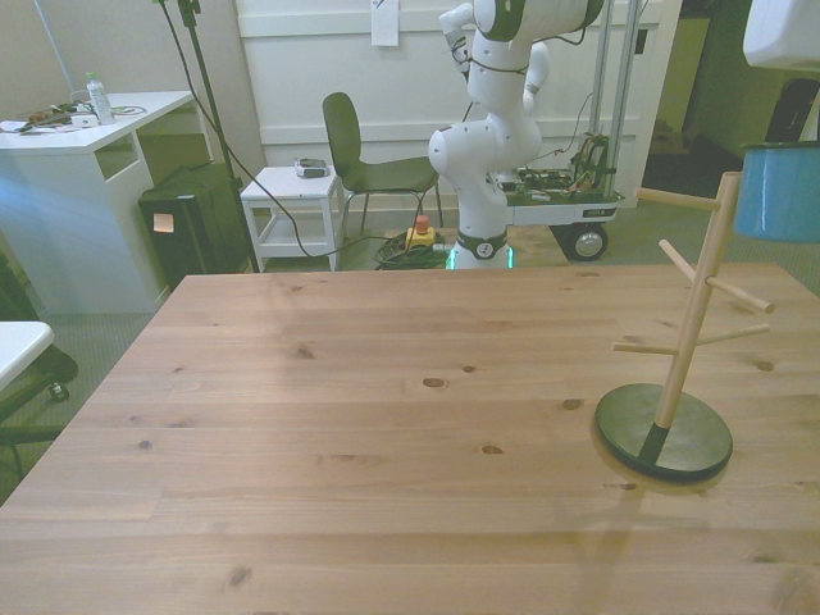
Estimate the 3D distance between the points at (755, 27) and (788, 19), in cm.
2.8
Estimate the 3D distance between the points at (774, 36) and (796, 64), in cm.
5.4
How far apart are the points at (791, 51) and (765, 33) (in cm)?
2.4
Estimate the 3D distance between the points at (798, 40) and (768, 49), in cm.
1.9
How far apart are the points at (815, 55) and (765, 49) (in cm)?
3.6
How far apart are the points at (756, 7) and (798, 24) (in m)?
0.040
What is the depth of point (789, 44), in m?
0.372
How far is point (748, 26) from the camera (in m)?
0.399
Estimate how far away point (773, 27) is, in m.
0.375
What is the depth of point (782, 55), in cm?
38.1
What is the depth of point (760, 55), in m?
0.390
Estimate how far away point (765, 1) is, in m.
0.385
